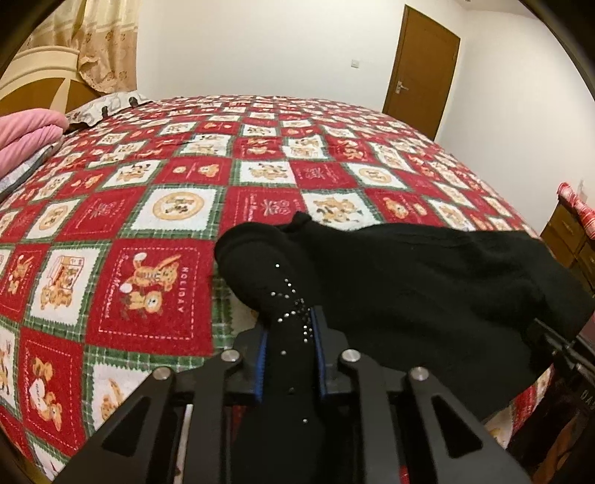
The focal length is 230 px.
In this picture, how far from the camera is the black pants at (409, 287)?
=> Around 12.6 centimeters
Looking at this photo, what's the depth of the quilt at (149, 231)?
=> Around 17.1 centimeters
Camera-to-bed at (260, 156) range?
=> Around 33.4 centimeters
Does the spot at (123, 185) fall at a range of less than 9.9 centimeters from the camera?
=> No
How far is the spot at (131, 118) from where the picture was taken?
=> Around 57.0 centimeters
